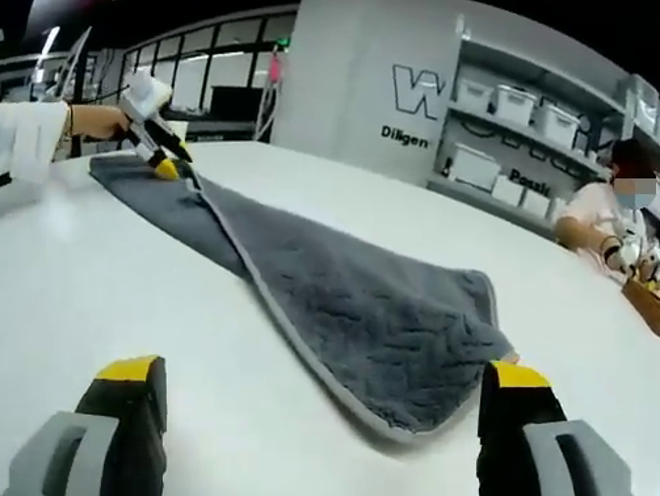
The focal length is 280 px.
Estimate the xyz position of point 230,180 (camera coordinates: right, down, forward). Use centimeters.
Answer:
(-19.8, -13.5, 51.8)

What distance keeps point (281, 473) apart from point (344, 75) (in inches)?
110.66

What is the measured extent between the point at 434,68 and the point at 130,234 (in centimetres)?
272.1

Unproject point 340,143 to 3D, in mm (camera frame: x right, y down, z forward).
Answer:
(112, -1037, 2629)

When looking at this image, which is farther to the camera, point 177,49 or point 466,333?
point 177,49

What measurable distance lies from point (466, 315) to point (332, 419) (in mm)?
128

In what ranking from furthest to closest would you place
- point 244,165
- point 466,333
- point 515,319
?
point 244,165 > point 515,319 > point 466,333

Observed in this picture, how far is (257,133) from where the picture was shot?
2670 mm

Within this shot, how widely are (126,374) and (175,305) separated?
0.122m

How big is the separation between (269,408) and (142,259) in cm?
19.0

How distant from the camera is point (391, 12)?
193.9 cm

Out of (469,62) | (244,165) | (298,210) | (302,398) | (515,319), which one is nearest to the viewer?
(302,398)

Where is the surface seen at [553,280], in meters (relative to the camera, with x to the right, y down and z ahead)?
(0.450, 0.069, 0.423)

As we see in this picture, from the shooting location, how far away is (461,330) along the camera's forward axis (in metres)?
0.180

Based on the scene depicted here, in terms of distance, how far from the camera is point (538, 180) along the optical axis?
1976mm

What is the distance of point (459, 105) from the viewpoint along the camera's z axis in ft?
5.307

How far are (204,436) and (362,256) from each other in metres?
0.254

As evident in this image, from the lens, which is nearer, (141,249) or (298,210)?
(141,249)

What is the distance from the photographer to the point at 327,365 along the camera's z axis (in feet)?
0.561

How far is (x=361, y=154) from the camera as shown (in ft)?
8.576

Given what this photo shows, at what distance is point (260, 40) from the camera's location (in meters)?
3.019

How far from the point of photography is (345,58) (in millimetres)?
2217

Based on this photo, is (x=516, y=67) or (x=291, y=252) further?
(x=516, y=67)
